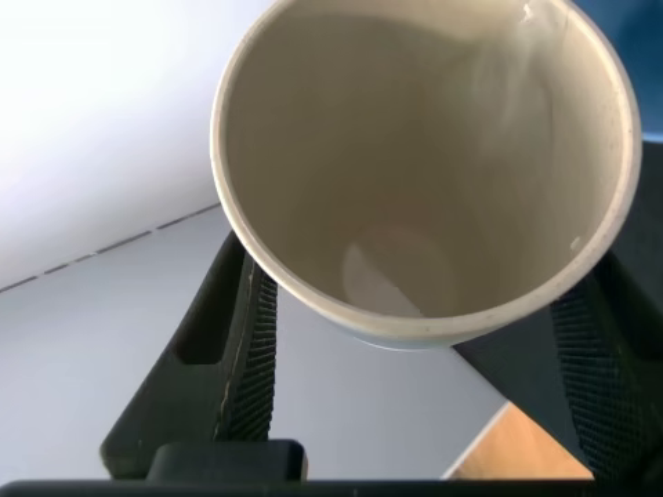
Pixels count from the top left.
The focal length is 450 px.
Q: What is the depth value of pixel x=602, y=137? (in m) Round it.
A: Roughly 0.09m
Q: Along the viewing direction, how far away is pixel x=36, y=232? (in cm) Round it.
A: Roughly 46cm
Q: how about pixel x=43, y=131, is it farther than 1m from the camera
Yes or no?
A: No
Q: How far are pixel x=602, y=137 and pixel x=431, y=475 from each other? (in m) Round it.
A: Roughly 0.38m
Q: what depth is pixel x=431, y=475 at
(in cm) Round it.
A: Roughly 39cm
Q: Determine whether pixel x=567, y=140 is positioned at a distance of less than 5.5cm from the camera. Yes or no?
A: No
